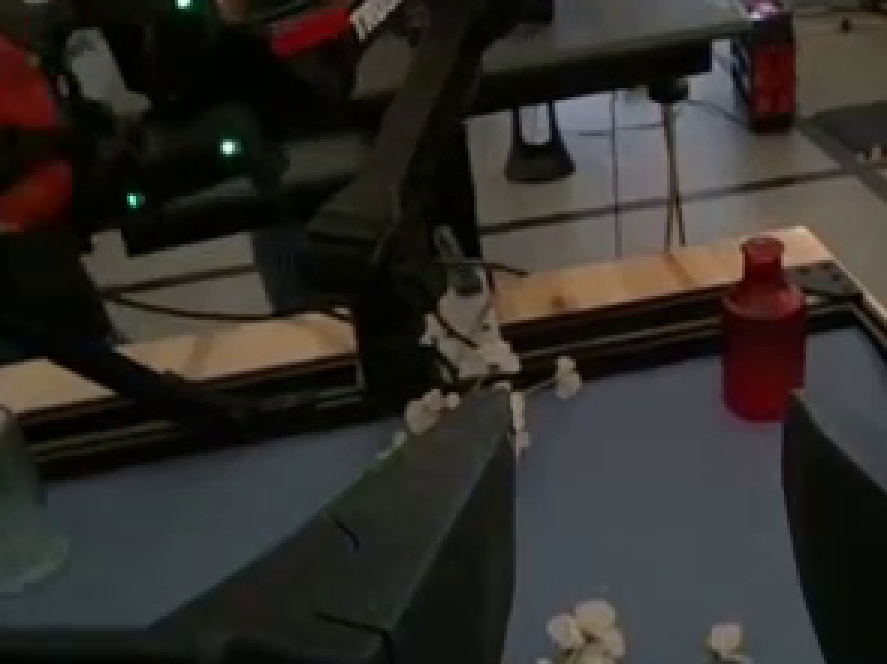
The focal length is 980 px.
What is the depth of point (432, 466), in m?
0.084
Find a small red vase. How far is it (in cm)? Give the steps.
Location: (767, 336)
Edge pixels: (763, 239), (763, 421)
Size in the image = 421 - 239 = 182 px
Real size ≈ 12.9 cm
Distance = focal length × real size / size in the image = 980 × 12.9 / 182 = 69.5 cm
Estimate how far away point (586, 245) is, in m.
2.759
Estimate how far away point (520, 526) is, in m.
0.625
